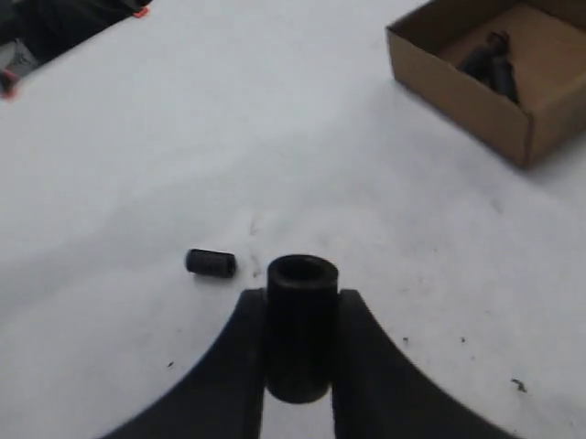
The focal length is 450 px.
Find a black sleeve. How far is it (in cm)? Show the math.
Position in the image: (301, 320)
Edges: (299, 403), (303, 255)
Size in the image = √((303 − 299)² + (403 − 255)²) = 148 px
Physical size ≈ 3.5 cm
Distance from the camera = focal length × physical size ÷ size in the image = 450 × 3.5 ÷ 148 = 10.6 cm
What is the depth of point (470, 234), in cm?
31.1
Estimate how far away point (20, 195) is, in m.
0.455
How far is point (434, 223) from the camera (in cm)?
32.3
